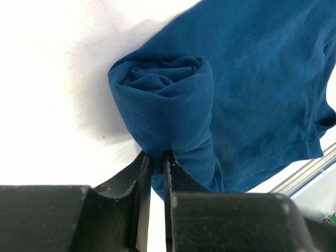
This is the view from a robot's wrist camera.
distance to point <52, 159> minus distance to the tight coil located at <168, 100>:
0.025m.
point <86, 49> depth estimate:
0.113m.
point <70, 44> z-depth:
0.108m.
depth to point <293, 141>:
0.260m.
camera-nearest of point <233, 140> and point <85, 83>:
Point <85, 83>.
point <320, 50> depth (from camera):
0.193m.
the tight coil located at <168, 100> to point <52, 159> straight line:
0.090m.
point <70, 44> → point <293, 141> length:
0.269m.
